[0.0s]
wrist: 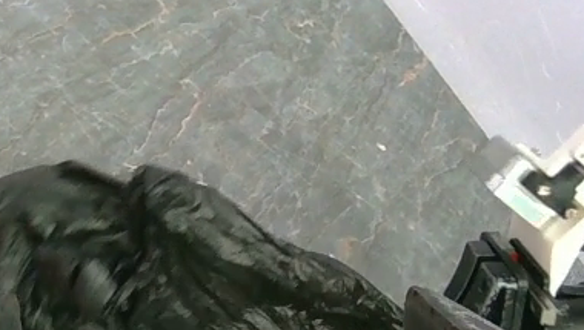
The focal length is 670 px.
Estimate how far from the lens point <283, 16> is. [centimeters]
Point <283, 16> sits about 68.1 centimetres away.

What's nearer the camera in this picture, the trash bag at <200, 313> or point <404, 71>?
The trash bag at <200, 313> is closer to the camera.

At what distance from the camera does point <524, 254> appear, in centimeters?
Around 36.1 centimetres.

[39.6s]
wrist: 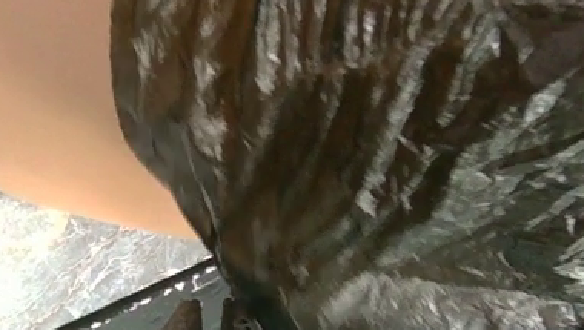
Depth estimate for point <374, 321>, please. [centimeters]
Somewhere near 11.5 centimetres.

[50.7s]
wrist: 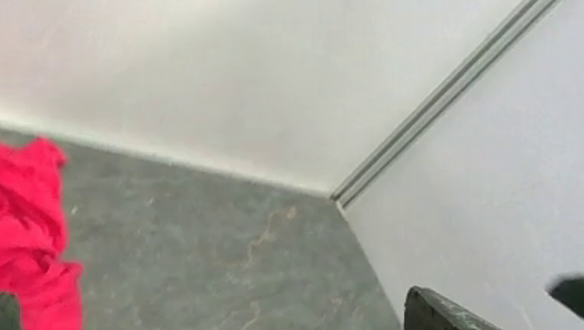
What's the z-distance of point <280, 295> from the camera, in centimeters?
92.6 centimetres, roughly.

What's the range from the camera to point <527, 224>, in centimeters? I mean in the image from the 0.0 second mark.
The camera is 35.3 centimetres from point <527, 224>.

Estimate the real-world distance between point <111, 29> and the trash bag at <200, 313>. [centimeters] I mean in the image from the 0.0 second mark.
They're about 31.3 centimetres apart.

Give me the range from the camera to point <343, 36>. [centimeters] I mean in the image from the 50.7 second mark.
The camera is 97.1 centimetres from point <343, 36>.

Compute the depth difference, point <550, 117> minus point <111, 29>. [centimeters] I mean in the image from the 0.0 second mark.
About 17.3 centimetres further away.

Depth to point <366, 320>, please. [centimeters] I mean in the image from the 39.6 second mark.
It's about 11.5 centimetres away.

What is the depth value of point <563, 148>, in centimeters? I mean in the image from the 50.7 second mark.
I'd say 98.5 centimetres.

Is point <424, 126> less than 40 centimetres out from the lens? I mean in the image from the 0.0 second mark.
No.

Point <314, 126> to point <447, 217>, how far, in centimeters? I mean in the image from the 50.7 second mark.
Approximately 25.8 centimetres.

